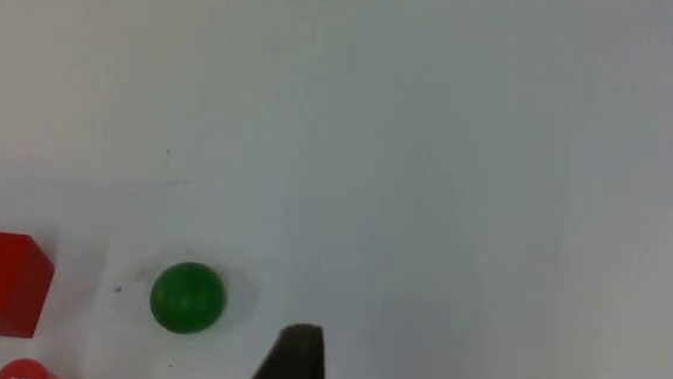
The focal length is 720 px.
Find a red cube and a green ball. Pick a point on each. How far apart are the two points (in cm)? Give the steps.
Red cube: pixel (7, 283), depth ≈ 42.1 cm
Green ball: pixel (188, 296), depth ≈ 43.3 cm
Offset in the image plane ≈ 10.2 cm
Depth offset = 43.3 − 42.1 = 1.2 cm
Total distance = √(offset in the image plane² + depth offset²) = √(10.2² + 1.2²) = 10.3 cm
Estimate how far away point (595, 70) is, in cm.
57.8
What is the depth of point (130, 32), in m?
0.589
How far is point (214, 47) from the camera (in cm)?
58.2
